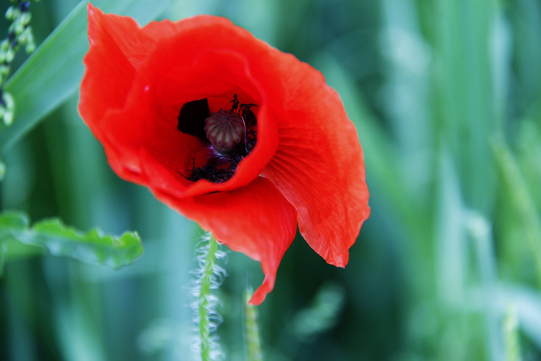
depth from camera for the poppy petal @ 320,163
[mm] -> Its depth is about 137 millimeters.
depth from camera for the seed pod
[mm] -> Its depth is about 152 millimeters.
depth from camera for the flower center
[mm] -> Its depth is about 152 millimeters.
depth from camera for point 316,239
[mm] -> Its depth is about 140 millimeters.
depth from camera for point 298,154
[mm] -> Its depth is about 143 millimeters.
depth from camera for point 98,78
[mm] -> Its depth is about 124 millimeters.
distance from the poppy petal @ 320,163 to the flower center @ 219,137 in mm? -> I get 27 millimeters.
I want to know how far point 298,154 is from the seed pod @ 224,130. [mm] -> I get 20 millimeters.
